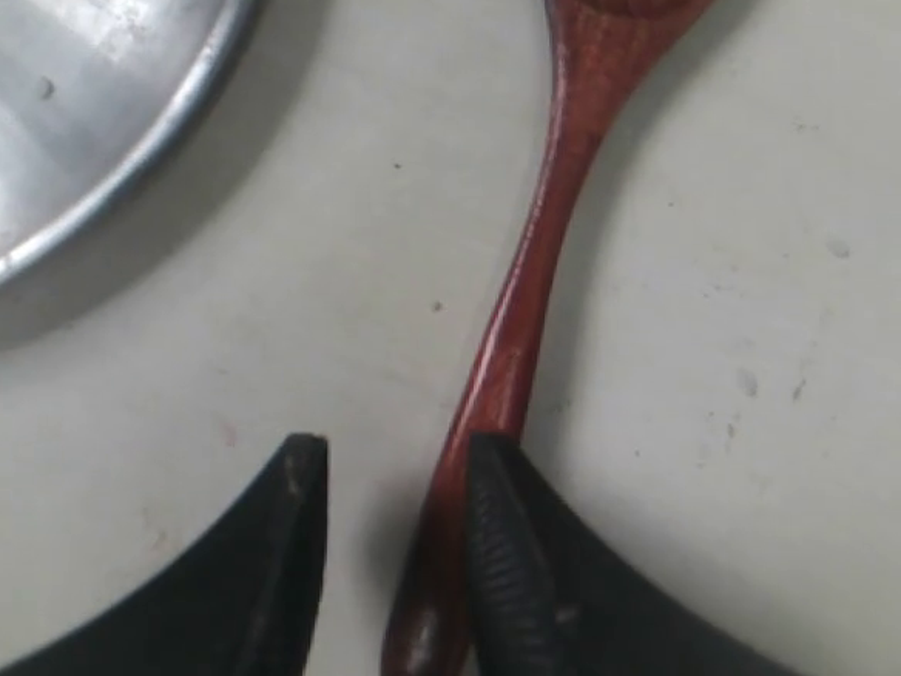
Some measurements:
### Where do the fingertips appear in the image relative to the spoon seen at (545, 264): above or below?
In the image, the fingertips are below the spoon seen at (545, 264).

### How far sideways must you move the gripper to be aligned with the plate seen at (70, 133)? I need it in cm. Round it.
Estimate: 6cm to the left.

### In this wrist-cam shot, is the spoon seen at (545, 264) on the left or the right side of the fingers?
For the spoon seen at (545, 264), it's right.

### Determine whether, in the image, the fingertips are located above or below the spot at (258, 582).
The fingertips appear above the spot at (258, 582) in the image.

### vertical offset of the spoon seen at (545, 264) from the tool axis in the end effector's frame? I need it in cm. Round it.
The gripper should go 3cm up.

